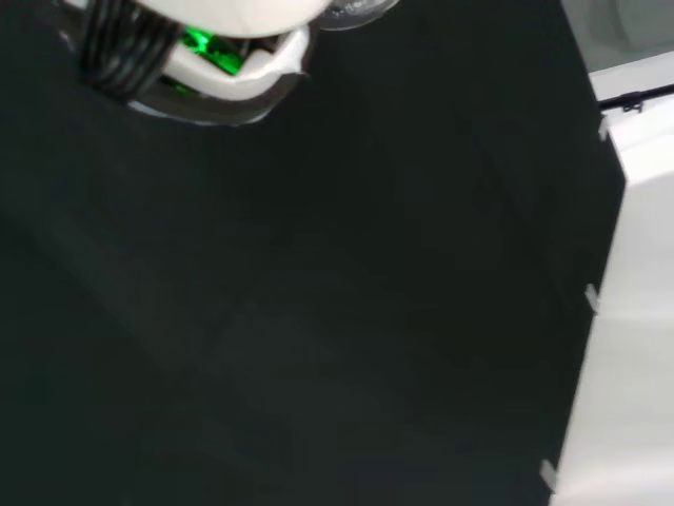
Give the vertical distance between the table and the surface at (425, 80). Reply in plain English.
Measured up from the table, the surface at (425, 80) is at 0.0 cm.
